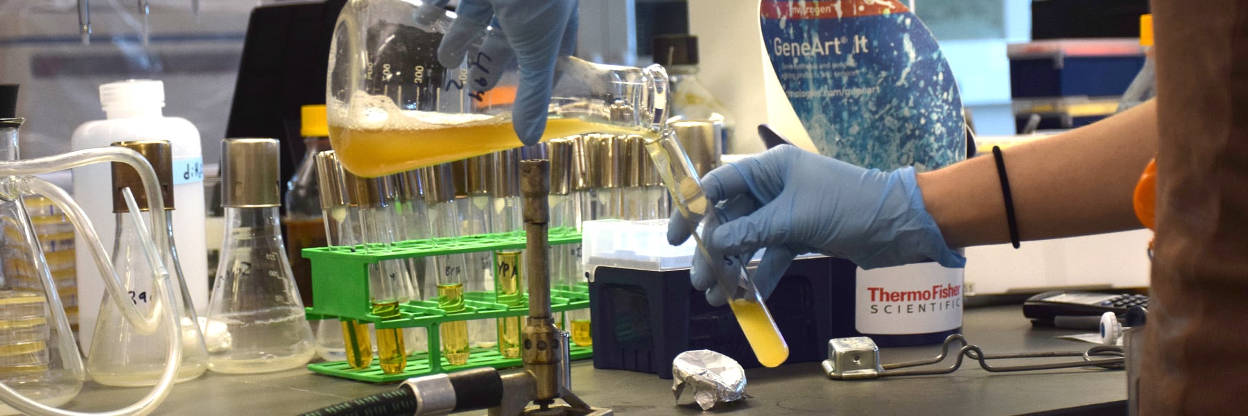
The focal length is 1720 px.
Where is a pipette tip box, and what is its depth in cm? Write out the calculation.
Pixel: (683, 315)
Opposite edges: (591, 290), (850, 315)
Apparent span = sqrt((850 - 591)**2 + (315 - 290)**2) = 260 px
True span ~ 16.3 cm
Distance from the camera = focal length * true span / apparent span = 1720 * 16.3 / 260 = 107.8 cm
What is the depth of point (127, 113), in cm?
113.5
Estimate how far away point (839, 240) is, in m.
1.01
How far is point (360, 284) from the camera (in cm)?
104.6
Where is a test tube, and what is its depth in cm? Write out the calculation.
Pixel: (720, 267)
Opposite edges: (661, 138), (778, 365)
Apparent span = sqrt((778 - 661)**2 + (365 - 138)**2) = 255 px
True span ~ 14.5 cm
Distance from the camera = focal length * true span / apparent span = 1720 * 14.5 / 255 = 97.8 cm
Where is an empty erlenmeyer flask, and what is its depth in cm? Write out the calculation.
Pixel: (136, 275)
Opposite edges: (139, 385), (143, 140)
Apparent span = sqrt((143 - 139)**2 + (385 - 140)**2) = 245 px
True span ~ 14.9 cm
Distance from the camera = focal length * true span / apparent span = 1720 * 14.9 / 245 = 104.6 cm
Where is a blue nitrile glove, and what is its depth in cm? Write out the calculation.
Pixel: (812, 215)
Opposite edges: (673, 215), (935, 220)
Apparent span = sqrt((935 - 673)**2 + (220 - 215)**2) = 262 px
True span ~ 15.4 cm
Distance from the camera = focal length * true span / apparent span = 1720 * 15.4 / 262 = 101.1 cm
